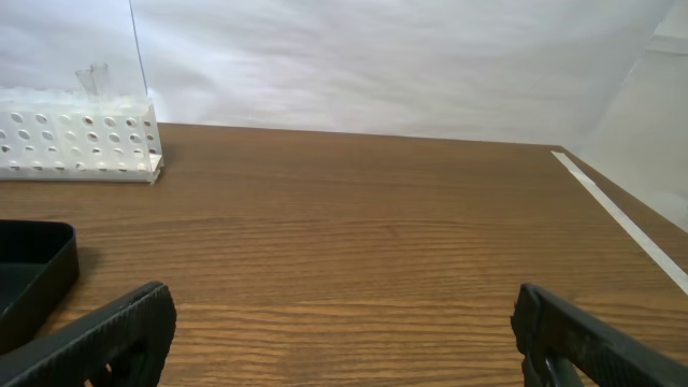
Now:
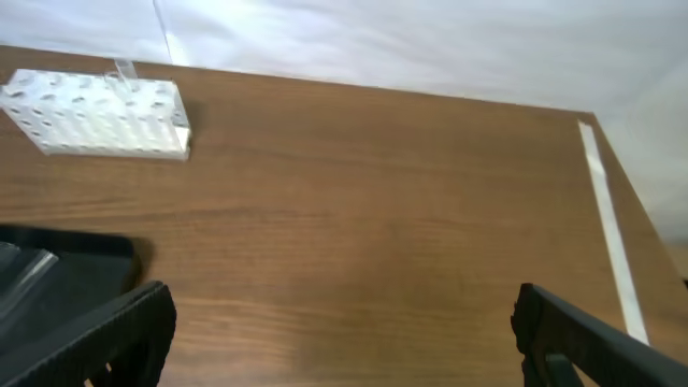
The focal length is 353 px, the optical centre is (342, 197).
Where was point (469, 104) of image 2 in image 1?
[444, 141]
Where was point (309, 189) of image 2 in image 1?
[292, 201]
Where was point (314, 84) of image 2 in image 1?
[291, 131]
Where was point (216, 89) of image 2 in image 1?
[193, 135]
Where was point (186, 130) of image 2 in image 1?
[157, 153]
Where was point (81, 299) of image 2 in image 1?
out of view
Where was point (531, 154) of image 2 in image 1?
[517, 171]
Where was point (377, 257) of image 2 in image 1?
[380, 254]
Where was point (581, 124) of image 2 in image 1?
[553, 151]
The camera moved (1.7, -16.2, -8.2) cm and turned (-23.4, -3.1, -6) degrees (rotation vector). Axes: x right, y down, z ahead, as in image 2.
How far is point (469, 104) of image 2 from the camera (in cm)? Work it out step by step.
Same point in image 1: (444, 141)
Lens distortion: small
Without the rotation = (444, 141) rotated by (23.4, 3.1, 6) degrees = (499, -14)
Disparity in y = -14 - 104 = -118 px
Pixels from centre = -14 - 197 = -211 px
Depth = (focal length · move down - pixels from centre · move ahead) / disparity = (353 · (-16.2) - (-211) · (-8.2)) / (-118) = (-5718.6 - 1730.2) / (-118) = -7448.8 / (-118) = 63.1 cm
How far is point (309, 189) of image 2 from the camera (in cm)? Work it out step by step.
Same point in image 1: (292, 201)
Lens distortion: small
Without the rotation = (292, 201) rotated by (23.4, 3.1, 6) degrees = (316, 45)
Disparity in y = 45 - 189 = -144 px
Pixels from centre = 45 - 197 = -152 px
Depth = (focal length · move down - pixels from centre · move ahead) / disparity = (353 · (-16.2) - (-152) · (-8.2)) / (-144) = (-5718.6 - 1246.4) / (-144) = -6965 / (-144) = 48.4 cm
